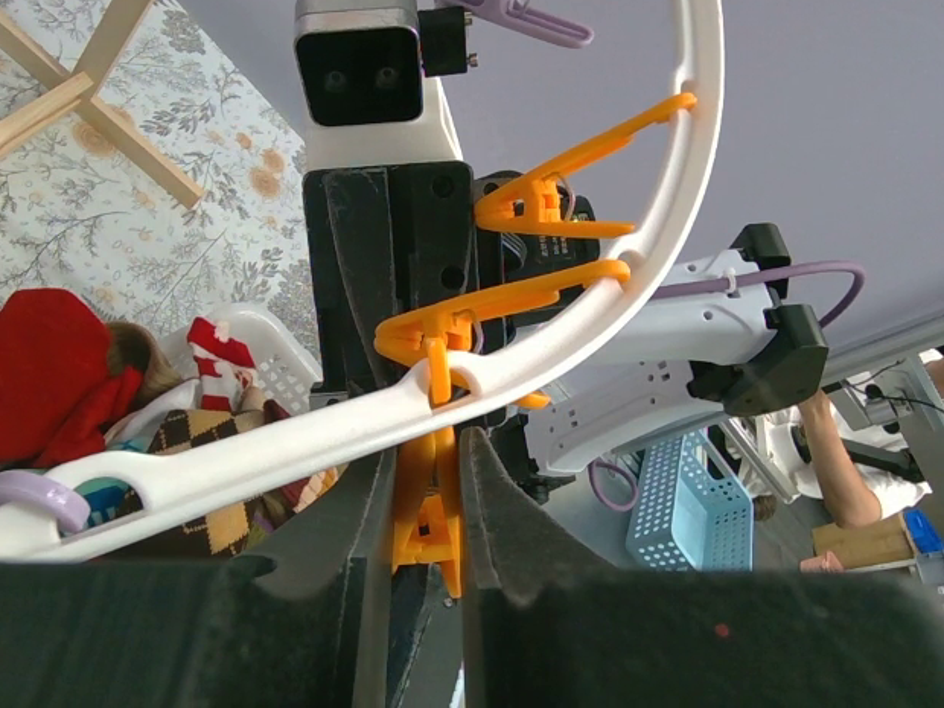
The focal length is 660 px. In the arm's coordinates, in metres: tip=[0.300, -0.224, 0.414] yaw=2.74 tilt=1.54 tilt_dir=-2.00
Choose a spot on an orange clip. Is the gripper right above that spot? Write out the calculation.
Orange clip: pixel (437, 510)
Spot straight below the gripper: (429, 431)
Gap right in the image ≈ 0.001 m
Gap up in the image ≈ -0.019 m
Image right, in the arm's axes = (cos(yaw), sin(yaw)) = (cos(2.74), sin(2.74)) = (-0.920, 0.391)
Image up, in the arm's axes = (-sin(yaw), cos(yaw)) = (-0.391, -0.920)
Move = gap right · image right + gap up · image up = 0.001 · (-0.920, 0.391) + (-0.019) · (-0.391, -0.920) = (0.007, 0.018) m
Target = tip + move = (0.300, -0.224) + (0.007, 0.018) = (0.307, -0.206) m
Distance to move = √(0.007² + 0.018²) = 0.019 m
Lined up (within 0.02 m)? 0.019 < 0.02, so yes
